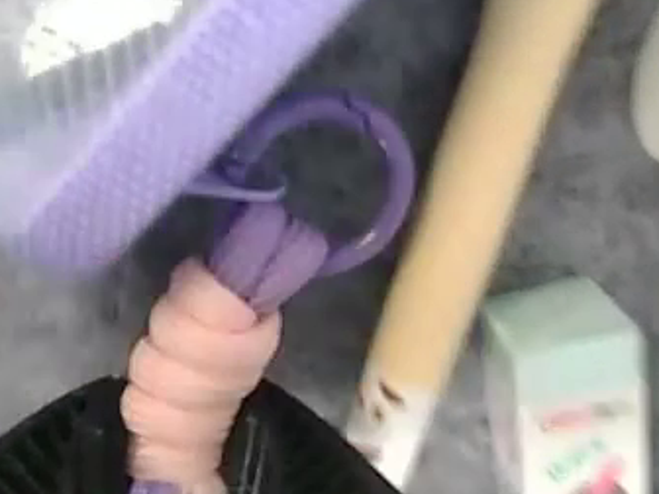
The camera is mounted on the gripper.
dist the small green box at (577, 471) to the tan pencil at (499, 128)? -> 1.9 inches
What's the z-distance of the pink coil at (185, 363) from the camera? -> 4.3 inches
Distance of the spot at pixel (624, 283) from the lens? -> 5.3 inches
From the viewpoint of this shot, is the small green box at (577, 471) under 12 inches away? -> Yes
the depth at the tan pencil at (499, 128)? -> 4.4 inches
